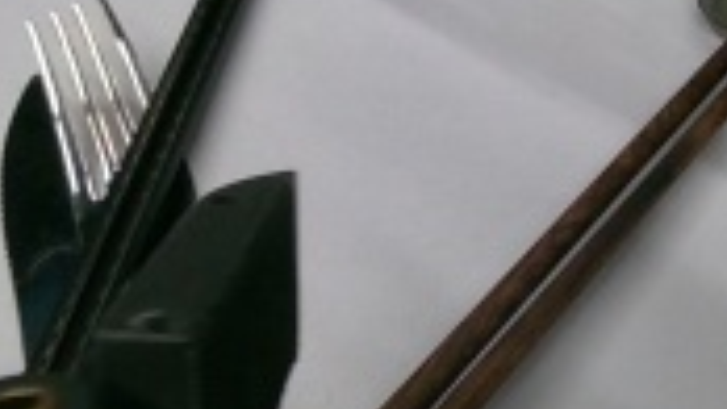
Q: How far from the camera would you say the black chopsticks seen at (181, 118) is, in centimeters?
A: around 19.6 cm
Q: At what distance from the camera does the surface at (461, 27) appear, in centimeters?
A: around 20.6 cm
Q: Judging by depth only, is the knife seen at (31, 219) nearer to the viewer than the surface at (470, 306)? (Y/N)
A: N
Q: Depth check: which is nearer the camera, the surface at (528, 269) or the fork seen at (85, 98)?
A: the surface at (528, 269)
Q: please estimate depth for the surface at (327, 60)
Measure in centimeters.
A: around 20.7 cm
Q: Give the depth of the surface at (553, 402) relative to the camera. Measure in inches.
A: around 6.0 in
